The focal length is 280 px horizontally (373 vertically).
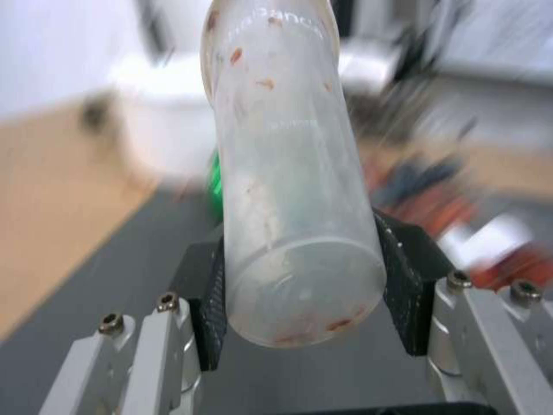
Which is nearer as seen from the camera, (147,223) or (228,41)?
(228,41)

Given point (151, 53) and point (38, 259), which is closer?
point (38, 259)

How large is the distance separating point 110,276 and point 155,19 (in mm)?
541

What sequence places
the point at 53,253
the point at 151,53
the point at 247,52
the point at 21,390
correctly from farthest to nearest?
the point at 151,53
the point at 53,253
the point at 21,390
the point at 247,52

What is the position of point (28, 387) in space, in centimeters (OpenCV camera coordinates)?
(-15.1, 8.2, 17.1)

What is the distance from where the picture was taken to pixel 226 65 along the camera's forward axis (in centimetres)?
12.3

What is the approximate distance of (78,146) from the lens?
0.53 metres

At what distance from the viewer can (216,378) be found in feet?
0.61

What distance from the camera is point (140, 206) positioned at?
14.33 inches

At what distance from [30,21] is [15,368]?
29.39 inches

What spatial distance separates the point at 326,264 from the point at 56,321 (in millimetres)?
226

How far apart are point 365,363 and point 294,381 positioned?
0.06m

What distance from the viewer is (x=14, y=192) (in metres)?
0.37

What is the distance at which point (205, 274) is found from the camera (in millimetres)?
92

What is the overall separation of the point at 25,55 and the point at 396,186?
0.86 metres

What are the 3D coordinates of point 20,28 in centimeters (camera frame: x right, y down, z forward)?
(-60.2, -32.2, 65.9)

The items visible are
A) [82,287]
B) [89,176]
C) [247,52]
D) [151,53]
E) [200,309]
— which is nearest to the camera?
[200,309]

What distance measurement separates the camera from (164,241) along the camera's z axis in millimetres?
306

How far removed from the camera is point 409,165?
1.260 feet

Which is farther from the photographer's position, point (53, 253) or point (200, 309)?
point (53, 253)

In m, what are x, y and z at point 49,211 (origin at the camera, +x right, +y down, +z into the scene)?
(-0.276, 0.001, 0.340)

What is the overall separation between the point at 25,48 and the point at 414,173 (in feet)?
2.90

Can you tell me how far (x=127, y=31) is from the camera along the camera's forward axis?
2.112ft
